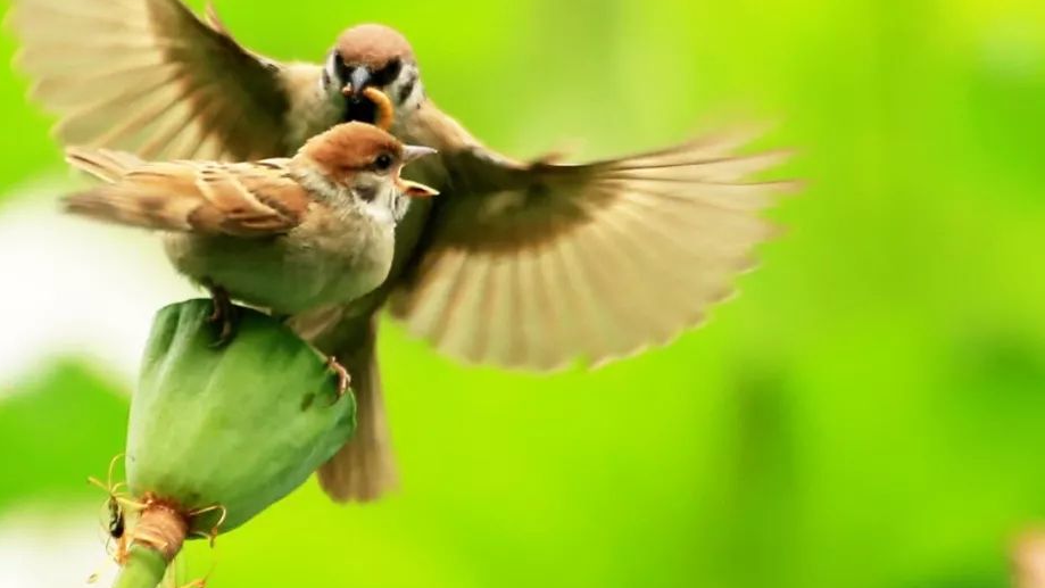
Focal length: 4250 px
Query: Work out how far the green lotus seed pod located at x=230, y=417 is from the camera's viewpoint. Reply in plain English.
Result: I'd say 1.1 m.
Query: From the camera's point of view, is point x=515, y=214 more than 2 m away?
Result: nope
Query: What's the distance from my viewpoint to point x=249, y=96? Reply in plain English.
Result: Approximately 1.2 m.
